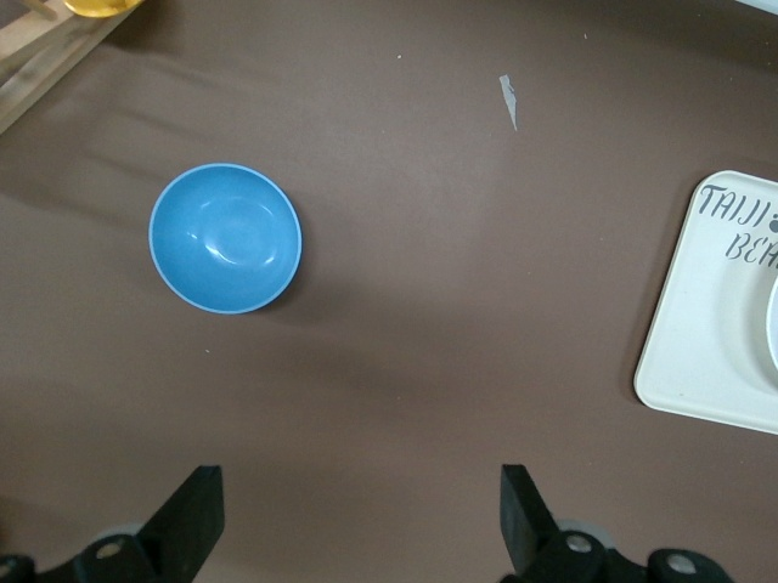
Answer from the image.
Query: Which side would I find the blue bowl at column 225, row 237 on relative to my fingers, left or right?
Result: Left
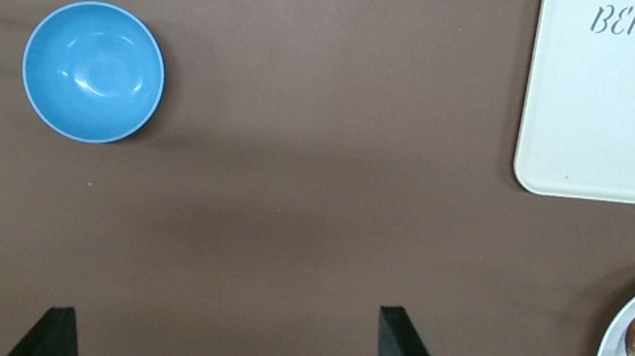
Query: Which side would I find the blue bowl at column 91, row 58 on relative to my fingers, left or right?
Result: Left
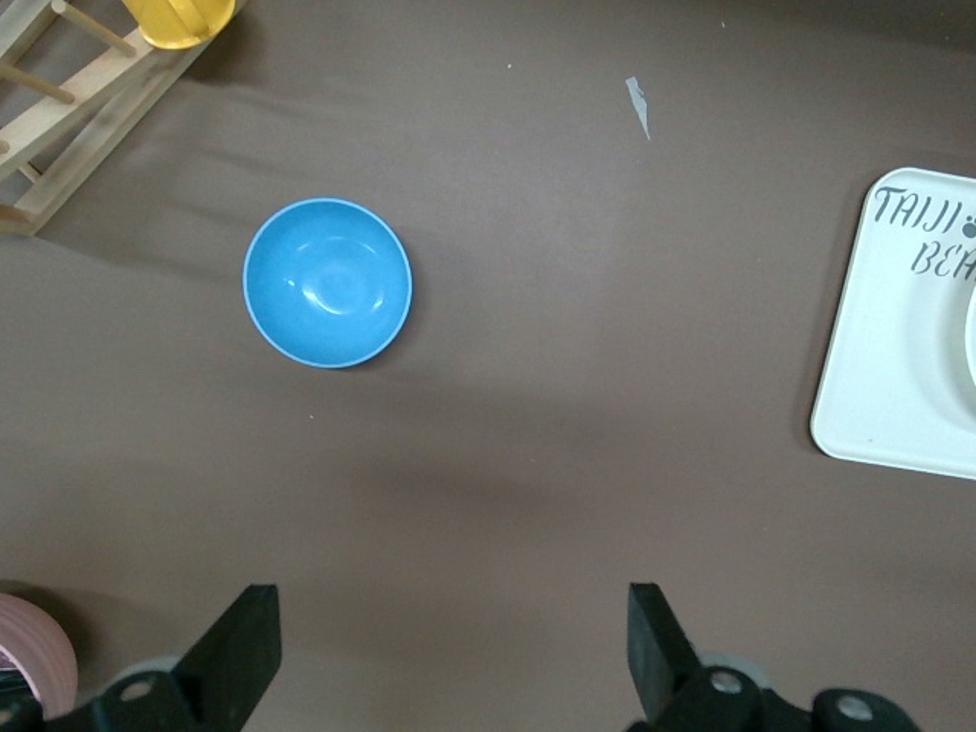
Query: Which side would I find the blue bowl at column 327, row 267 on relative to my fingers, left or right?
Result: Left
